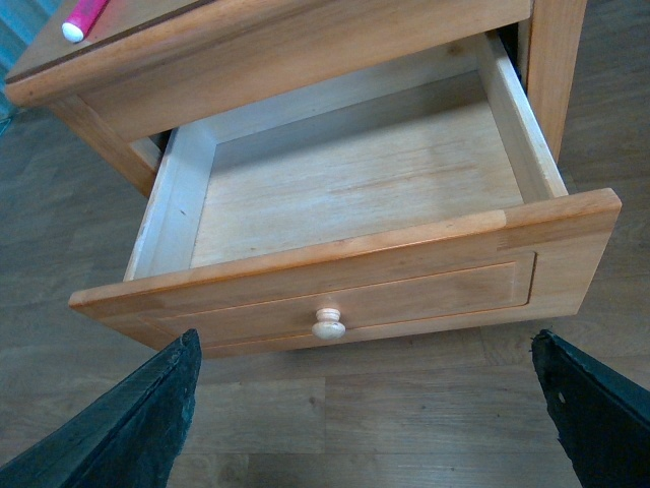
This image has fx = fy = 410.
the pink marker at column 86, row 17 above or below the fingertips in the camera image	above
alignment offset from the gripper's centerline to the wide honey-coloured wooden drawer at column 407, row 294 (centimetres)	4.9 right, then 9.9 down
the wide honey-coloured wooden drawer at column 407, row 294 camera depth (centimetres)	28.3
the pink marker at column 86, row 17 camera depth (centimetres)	32.8
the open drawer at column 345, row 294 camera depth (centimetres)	28.3
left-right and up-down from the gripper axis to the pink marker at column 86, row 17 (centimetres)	20.5 left, then 6.9 up
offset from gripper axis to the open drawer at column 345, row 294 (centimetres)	0.5 right, then 9.9 down
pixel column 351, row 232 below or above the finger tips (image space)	above
